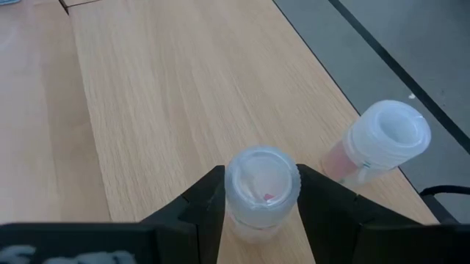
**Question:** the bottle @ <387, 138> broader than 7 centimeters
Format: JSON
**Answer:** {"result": false}

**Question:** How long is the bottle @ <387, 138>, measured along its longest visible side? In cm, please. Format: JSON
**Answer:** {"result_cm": 6.7}

